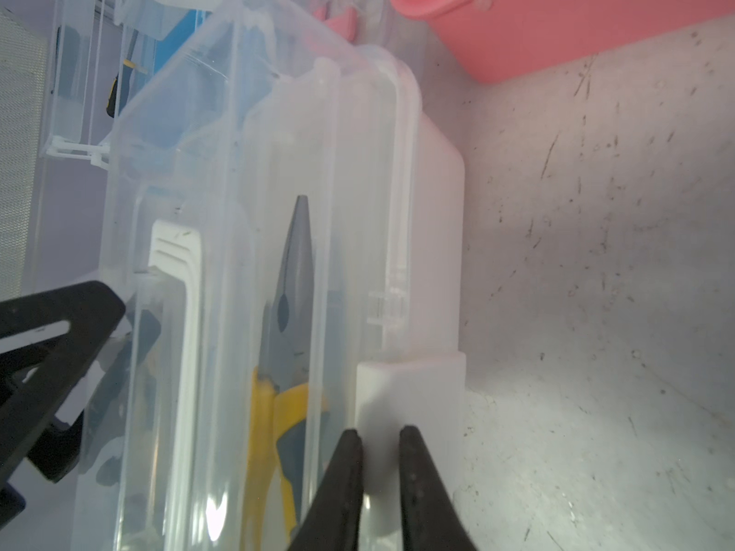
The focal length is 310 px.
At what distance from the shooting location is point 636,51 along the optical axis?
0.130 metres

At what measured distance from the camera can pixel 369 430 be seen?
0.088 m

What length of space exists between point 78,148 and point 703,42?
1.683ft

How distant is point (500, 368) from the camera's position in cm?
15.7

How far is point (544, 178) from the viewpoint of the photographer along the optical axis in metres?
0.149

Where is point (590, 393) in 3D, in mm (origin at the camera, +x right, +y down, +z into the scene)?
(98, 48, 132)

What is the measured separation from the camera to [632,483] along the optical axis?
12.2cm

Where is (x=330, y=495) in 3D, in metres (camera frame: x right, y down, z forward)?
(-0.008, 0.045, 0.069)

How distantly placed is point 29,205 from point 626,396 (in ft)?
1.966

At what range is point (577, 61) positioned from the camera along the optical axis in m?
0.144

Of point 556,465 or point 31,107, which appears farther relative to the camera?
point 31,107

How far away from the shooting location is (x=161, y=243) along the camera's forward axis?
13.0 cm

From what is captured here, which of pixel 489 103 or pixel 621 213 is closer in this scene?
pixel 621 213

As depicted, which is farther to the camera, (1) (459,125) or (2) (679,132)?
(1) (459,125)

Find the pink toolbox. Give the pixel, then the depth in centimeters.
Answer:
(538, 37), 12.8 centimeters

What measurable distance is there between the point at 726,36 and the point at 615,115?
3.9cm

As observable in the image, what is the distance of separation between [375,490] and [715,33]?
0.649ft

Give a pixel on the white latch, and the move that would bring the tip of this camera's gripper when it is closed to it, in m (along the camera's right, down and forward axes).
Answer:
(412, 390), offset (0.010, -0.016, 0.000)

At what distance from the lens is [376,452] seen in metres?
0.086
